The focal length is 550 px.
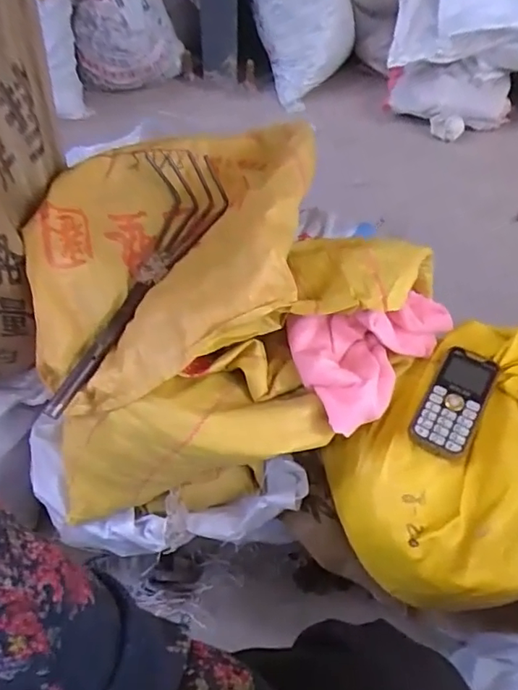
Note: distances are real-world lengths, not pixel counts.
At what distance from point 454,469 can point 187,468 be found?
0.273 metres

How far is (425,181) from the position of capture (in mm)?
1724

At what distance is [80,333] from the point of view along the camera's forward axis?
562 mm

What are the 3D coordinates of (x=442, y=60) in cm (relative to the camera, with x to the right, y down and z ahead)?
(59.6, -92.5, 177.8)

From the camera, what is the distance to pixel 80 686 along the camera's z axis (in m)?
0.331

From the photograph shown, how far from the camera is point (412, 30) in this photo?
1917 millimetres

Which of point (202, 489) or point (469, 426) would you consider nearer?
point (469, 426)

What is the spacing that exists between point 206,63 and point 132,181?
1327mm

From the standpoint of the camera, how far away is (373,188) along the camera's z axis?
175.2 centimetres

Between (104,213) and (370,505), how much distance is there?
1.380 ft

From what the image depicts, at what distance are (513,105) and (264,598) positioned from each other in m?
1.846

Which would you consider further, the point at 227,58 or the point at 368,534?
the point at 227,58

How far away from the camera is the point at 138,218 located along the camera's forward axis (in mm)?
623

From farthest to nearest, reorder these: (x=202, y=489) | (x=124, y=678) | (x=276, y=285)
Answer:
(x=202, y=489), (x=276, y=285), (x=124, y=678)

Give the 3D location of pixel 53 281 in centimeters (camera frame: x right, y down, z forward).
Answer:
(-20.6, -6.3, 54.7)

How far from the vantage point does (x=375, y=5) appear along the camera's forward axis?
1724 mm

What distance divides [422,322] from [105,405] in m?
0.348

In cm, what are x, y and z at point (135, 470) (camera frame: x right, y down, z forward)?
(-12.9, 13.1, 57.2)

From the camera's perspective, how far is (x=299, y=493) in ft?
2.024

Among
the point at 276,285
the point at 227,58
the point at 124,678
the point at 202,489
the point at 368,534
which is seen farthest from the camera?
the point at 227,58

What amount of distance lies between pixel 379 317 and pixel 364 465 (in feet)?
0.505

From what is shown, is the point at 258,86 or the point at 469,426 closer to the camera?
the point at 469,426

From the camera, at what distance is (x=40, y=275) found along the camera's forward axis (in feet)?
1.778
